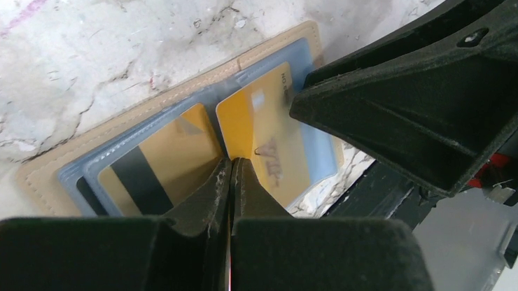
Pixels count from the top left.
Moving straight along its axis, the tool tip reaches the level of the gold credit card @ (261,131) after 21 mm.
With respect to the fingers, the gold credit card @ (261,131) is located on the right.
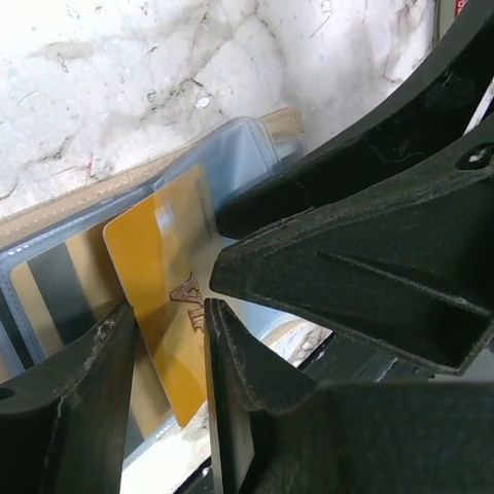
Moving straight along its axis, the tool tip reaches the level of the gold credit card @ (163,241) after 20 mm.
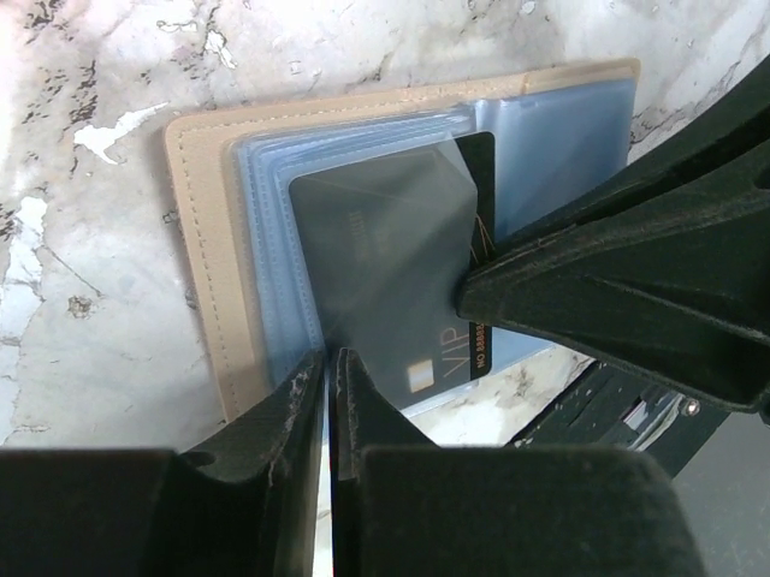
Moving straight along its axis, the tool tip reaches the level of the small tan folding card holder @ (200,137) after 23 mm.
